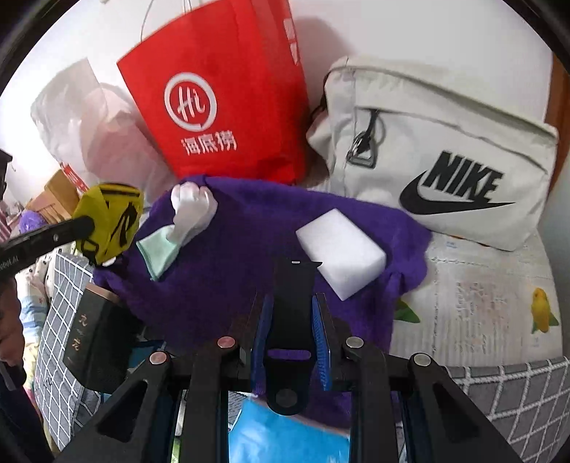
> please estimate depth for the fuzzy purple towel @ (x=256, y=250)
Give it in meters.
Approximately 0.25 meters
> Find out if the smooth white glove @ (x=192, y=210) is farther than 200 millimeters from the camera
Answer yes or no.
Yes
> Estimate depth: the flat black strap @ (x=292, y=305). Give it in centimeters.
Approximately 12 centimeters
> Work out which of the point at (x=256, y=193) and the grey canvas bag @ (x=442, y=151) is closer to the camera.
The grey canvas bag @ (x=442, y=151)
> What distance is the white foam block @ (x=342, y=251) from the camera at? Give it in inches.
Approximately 8 inches
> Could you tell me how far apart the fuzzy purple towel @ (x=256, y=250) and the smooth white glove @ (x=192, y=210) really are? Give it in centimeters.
Approximately 10 centimeters
